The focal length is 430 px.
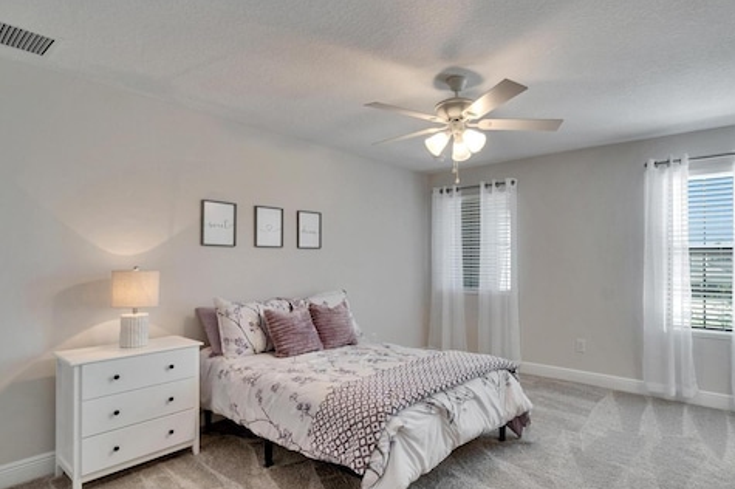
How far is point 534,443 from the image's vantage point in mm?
2905

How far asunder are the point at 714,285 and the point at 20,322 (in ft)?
17.0

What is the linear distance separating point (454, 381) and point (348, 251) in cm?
240

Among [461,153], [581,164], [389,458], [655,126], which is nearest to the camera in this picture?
[389,458]

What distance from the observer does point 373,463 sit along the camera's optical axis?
6.56 feet

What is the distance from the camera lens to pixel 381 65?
8.69 ft

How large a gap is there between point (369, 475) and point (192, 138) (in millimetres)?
2854

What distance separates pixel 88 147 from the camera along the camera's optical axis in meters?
3.08

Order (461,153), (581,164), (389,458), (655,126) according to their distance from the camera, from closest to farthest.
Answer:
(389,458)
(461,153)
(655,126)
(581,164)

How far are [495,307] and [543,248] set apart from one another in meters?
0.86

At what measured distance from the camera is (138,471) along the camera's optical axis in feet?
9.06

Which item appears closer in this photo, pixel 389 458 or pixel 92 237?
pixel 389 458

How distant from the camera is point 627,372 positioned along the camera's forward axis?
13.0 feet

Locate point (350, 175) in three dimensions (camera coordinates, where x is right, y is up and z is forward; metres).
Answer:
(-0.16, 0.74, 4.76)

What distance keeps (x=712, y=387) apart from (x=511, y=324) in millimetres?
1928

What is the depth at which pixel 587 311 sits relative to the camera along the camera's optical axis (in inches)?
168

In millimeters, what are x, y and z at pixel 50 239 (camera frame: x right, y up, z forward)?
(-1951, 22, 2889)

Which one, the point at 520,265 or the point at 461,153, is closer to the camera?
the point at 461,153

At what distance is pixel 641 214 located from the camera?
12.9ft

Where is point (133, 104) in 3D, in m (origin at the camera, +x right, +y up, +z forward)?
(-1.63, 0.98, 3.29)

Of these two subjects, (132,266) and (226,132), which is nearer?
(132,266)

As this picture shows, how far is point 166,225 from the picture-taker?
341 centimetres

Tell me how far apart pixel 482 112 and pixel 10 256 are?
2.90 meters
